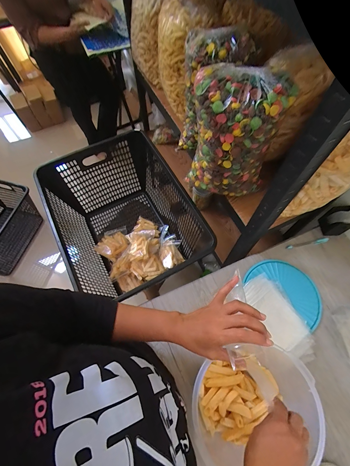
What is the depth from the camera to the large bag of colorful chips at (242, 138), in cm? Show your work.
Opposite edges: (238, 66), (238, 196)
Actual size across the line of sight ≈ 30.7 cm
Apparent size = 196 − 66 = 130 px
Focal length ≈ 220 px
Distance from the camera = focal length × actual size / apparent size = 220 × 30.7 / 130 = 52.0 cm
